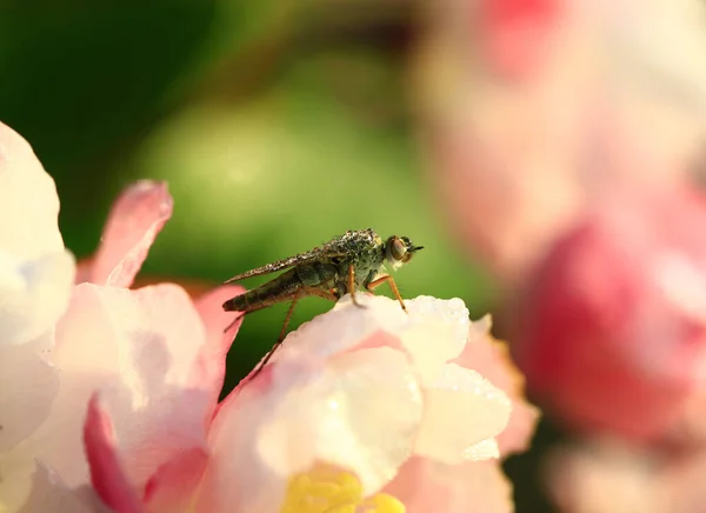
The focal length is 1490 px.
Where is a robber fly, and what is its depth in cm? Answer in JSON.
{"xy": [325, 273], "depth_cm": 8.3}
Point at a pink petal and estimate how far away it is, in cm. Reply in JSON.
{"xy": [131, 378], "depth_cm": 6.8}
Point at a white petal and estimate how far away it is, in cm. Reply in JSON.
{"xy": [385, 314], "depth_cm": 6.8}
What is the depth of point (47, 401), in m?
0.07
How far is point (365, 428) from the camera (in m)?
0.07
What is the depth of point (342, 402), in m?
0.07
